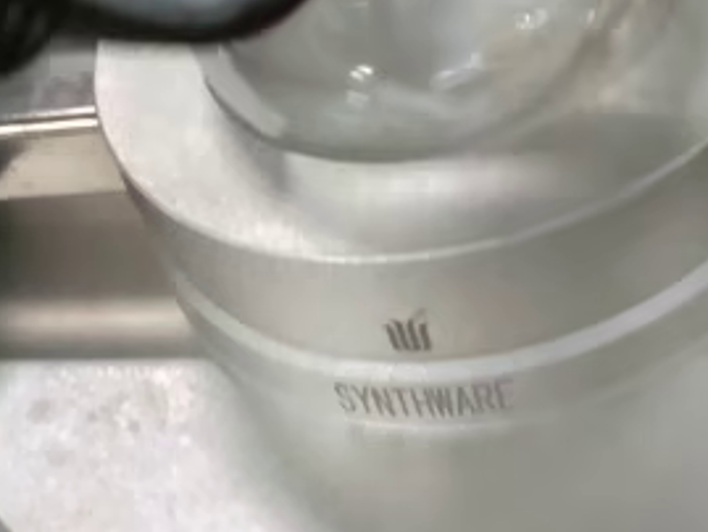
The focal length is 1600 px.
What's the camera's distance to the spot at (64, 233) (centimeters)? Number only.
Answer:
20.3
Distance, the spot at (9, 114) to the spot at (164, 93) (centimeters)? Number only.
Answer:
2.2
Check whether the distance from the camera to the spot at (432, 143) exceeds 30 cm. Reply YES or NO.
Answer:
NO
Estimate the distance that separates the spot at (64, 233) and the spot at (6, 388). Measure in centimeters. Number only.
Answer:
2.4
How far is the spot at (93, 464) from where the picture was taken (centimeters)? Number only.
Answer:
17.9
